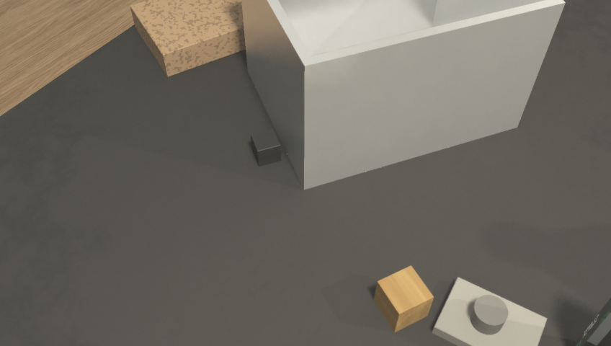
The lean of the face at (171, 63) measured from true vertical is 0°.
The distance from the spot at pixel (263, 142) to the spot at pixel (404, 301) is 7.5 inches.
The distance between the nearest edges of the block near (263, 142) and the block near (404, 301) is 6.2 inches.
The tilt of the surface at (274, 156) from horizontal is 90°.
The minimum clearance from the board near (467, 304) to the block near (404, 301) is 0.3 inches.
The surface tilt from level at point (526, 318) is 0°.
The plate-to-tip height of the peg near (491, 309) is 0.6 inches.
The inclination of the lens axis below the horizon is 50°.
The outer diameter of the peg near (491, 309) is 0.9 inches.
